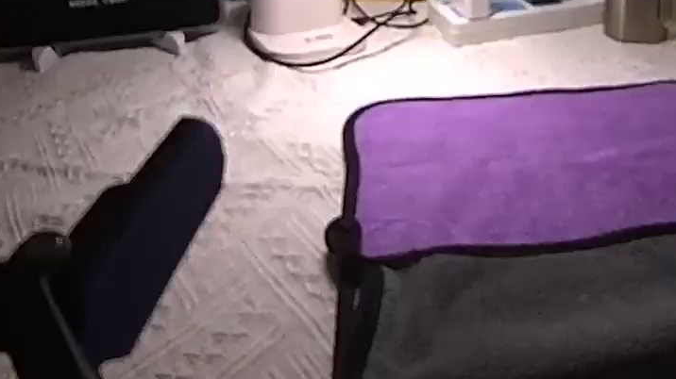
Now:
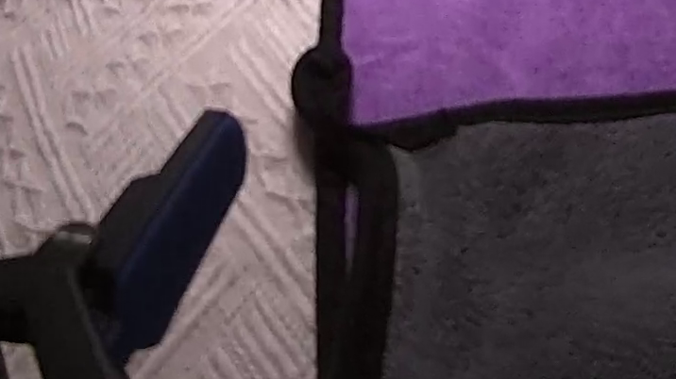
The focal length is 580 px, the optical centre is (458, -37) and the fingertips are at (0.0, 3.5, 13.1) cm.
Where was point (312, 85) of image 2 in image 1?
[337, 236]
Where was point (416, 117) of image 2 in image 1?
[399, 253]
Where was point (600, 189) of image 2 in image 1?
[504, 290]
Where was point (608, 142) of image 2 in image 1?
[512, 268]
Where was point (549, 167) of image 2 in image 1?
[474, 278]
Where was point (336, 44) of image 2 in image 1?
[352, 217]
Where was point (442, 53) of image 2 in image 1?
[418, 224]
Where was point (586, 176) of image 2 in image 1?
[496, 284]
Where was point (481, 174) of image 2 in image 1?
[433, 278]
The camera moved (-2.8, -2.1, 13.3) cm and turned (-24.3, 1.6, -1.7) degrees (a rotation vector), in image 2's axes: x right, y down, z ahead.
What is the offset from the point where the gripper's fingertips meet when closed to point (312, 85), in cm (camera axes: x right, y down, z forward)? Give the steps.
Same point in image 1: (337, 236)
Lens distortion: too large to triangulate
Depth ≈ 17.0 cm
Right of the camera ≈ -4.5 cm
Down from the camera ≈ 3.7 cm
Offset = (right, down, depth) − fingertips = (-4.5, 3.7, 17.0) − (0.0, 3.5, 13.1) = (-4.5, 0.2, 3.9) cm
Between the fingers? no
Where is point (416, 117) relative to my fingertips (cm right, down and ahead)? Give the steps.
Same point in image 1: (399, 253)
Lens distortion: too large to triangulate
Depth ≈ 16.5 cm
Right of the camera = (x − centre x) × depth / focal length = (416 − 458) × 16.5 / 580 = -1.2 cm
Down from the camera = (y − centre y) × depth / focal length = (117 − (-37)) × 16.5 / 580 = 4.4 cm
Offset = (right, down, depth) − fingertips = (-1.2, 4.4, 16.5) − (0.0, 3.5, 13.1) = (-1.2, 0.9, 3.4) cm
Between the fingers? no
